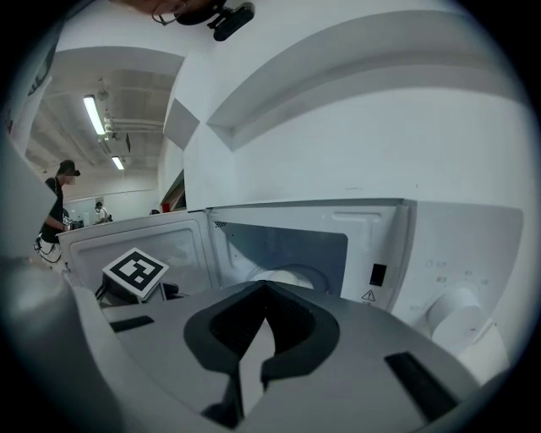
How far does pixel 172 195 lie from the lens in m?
2.360

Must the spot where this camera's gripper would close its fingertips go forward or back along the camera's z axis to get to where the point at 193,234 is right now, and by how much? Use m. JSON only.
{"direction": "forward", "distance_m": 0.158}

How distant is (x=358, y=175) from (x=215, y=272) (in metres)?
0.468

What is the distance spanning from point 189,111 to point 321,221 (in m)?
0.817

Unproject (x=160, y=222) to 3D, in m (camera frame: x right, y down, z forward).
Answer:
(-0.221, 0.011, 0.212)

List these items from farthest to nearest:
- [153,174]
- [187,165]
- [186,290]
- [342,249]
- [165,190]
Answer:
[153,174]
[165,190]
[187,165]
[342,249]
[186,290]

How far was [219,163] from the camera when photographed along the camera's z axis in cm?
63.7

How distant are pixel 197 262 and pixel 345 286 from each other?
30.1 centimetres

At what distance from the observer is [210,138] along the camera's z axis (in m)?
0.588

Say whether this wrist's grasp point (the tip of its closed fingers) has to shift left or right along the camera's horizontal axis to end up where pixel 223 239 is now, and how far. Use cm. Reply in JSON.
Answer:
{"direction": "left", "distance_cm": 11.0}

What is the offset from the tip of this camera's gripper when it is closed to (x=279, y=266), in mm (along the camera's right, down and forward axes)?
(39, 103, 281)

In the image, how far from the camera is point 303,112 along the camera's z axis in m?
0.374

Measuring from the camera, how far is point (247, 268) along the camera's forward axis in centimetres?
37.9

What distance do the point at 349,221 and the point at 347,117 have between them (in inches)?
15.46

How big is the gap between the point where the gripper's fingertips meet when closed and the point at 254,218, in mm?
93

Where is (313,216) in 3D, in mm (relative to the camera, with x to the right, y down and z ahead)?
(44, -1, 124)

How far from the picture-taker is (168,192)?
209.6 centimetres

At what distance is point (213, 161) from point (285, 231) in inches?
20.48

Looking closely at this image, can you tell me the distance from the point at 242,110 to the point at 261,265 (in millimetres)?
693

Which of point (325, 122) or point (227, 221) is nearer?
point (227, 221)

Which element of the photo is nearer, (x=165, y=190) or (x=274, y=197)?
(x=274, y=197)

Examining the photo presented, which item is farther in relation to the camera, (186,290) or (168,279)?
(186,290)

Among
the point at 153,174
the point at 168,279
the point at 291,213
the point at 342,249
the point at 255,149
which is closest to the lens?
the point at 291,213

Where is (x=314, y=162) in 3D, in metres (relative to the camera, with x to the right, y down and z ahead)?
(0.150, -0.180, 0.388)

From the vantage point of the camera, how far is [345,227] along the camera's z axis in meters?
0.104

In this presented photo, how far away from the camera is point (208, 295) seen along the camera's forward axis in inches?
2.79

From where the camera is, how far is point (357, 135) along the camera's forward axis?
11.18 inches
